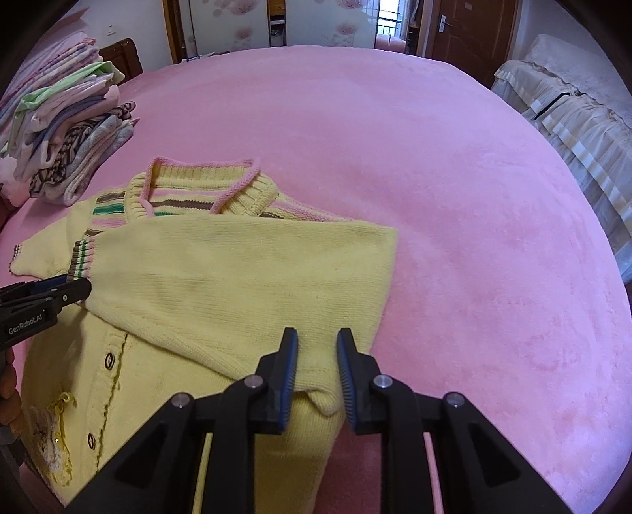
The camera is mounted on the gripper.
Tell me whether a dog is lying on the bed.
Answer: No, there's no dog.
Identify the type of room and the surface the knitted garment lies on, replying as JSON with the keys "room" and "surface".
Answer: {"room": "bedroom", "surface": "pink bedspread"}
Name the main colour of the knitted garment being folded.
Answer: Pale yellow
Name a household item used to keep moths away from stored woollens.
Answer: Cedar blocks
Which is closer to where the photo was taken from, the wide pink bedspread at (454, 206) or the surface at (130, 316)?
Answer: the surface at (130, 316)
How far is the surface at (220, 317) from me, looking through this camera?
Answer: approximately 12.9 centimeters
camera to the surface at (254, 390) distance pls
Answer: approximately 7.4 centimeters
